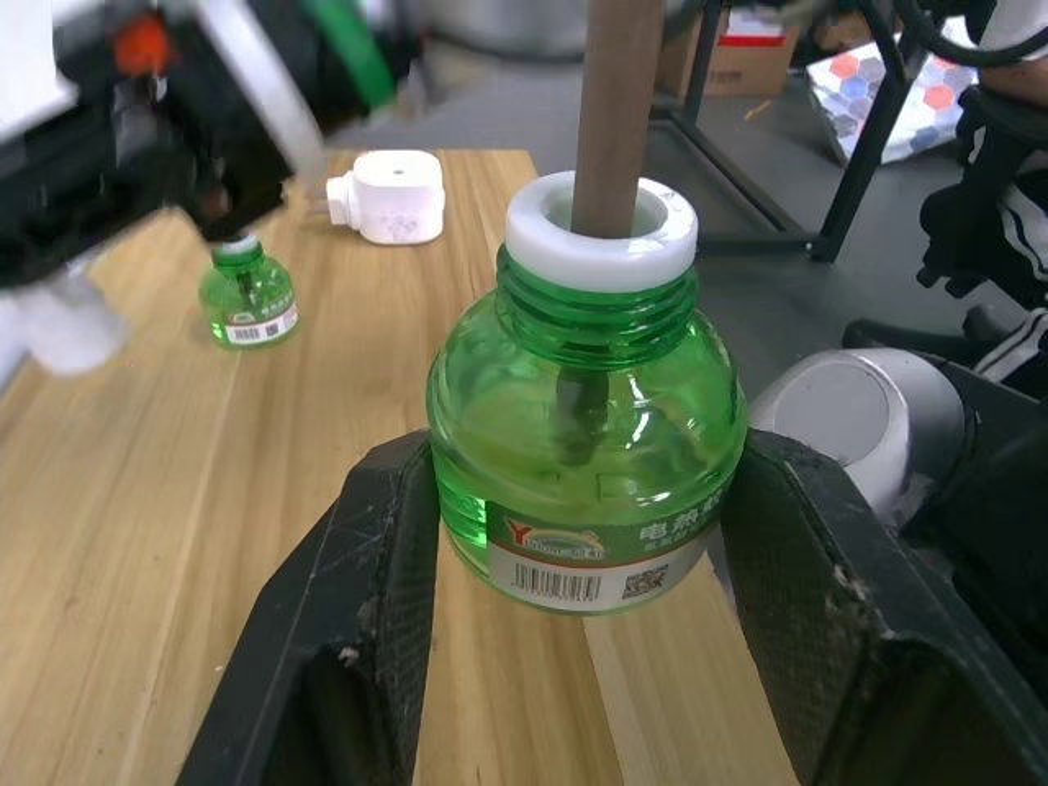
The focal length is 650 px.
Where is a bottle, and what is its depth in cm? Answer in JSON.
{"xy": [587, 405], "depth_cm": 7.5}
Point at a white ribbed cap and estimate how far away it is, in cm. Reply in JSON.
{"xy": [645, 261], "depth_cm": 6.7}
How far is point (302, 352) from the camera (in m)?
0.313
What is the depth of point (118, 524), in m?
0.232
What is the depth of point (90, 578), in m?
0.216
